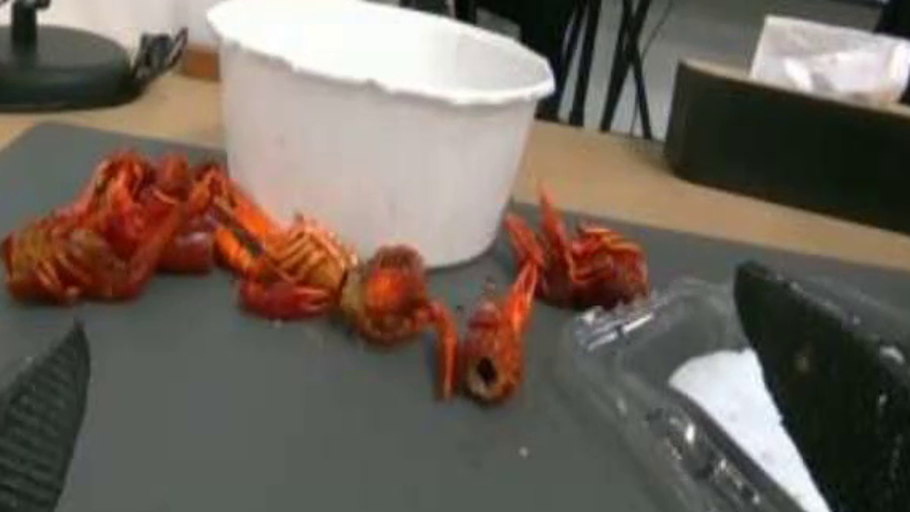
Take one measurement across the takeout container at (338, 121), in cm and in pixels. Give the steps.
Physical size: about 18.2 cm
Opposite edges: (223, 99), (520, 156)
Apparent size = sqrt((520 - 223)^2 + (156 - 99)^2) = 302 px
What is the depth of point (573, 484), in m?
0.328
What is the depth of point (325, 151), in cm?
44.1
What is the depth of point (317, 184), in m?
0.451
